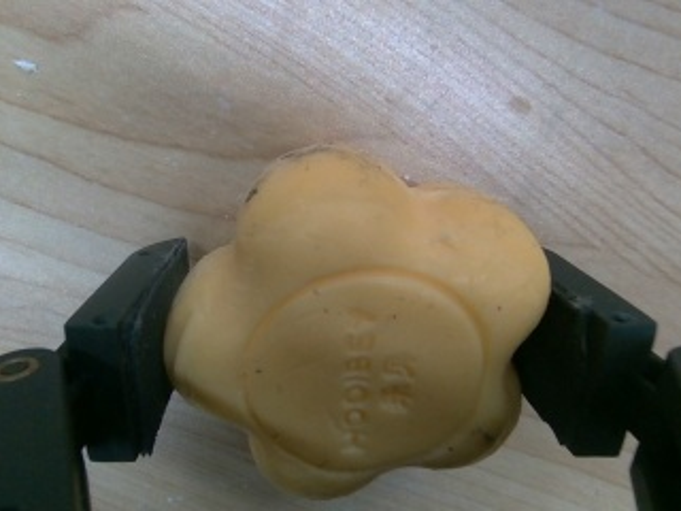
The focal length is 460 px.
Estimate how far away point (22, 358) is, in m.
0.06
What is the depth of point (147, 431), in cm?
7.0
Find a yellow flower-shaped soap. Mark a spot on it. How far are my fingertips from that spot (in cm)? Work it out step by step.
Where the fingertips would meet: pixel (348, 282), depth: about 11.2 cm
Yellow flower-shaped soap: pixel (352, 320), depth: about 6.1 cm
Forward = object depth - fingertip depth = 6.1 - 11.2 = -5.1 cm
Right of the fingertips: about -0.4 cm
Down from the fingertips: about 0.2 cm
Total distance = sqrt(forward^2 + right^2 + down^2) = sqrt((-5.1)^2 + (-0.4)^2 + 0.2^2) = 5.1 cm
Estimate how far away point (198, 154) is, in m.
0.10
